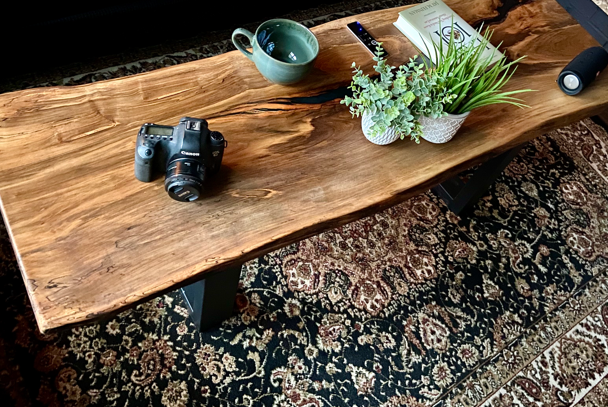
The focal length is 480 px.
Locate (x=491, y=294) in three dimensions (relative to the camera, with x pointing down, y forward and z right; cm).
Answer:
(30, 159, 62)

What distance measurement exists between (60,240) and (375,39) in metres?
0.93

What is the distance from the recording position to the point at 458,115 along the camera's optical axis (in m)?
1.07

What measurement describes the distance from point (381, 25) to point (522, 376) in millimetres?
1122

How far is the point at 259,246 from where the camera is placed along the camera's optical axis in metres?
0.91

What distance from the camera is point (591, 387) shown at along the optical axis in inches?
58.6

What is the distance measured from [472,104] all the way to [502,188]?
867 mm

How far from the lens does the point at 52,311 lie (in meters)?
0.78

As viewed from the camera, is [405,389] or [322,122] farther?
[405,389]

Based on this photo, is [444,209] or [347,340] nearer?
[347,340]

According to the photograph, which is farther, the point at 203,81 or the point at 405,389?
the point at 405,389

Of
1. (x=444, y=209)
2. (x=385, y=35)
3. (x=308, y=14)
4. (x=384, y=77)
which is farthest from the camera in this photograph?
(x=308, y=14)

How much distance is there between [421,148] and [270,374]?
727 mm

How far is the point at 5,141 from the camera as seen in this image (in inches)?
36.8

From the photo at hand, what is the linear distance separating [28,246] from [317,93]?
27.6 inches

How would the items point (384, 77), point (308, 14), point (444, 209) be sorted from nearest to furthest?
point (384, 77), point (444, 209), point (308, 14)

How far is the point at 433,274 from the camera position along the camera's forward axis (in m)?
1.59

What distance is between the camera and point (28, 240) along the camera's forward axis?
836 mm

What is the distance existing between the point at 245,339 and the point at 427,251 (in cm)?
67

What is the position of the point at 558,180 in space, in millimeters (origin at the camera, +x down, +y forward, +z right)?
(-93, 1899, 1005)

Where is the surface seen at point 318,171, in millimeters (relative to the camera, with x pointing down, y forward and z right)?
(-68, 1039, 30)

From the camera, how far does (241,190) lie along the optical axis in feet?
3.20

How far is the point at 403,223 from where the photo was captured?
166cm
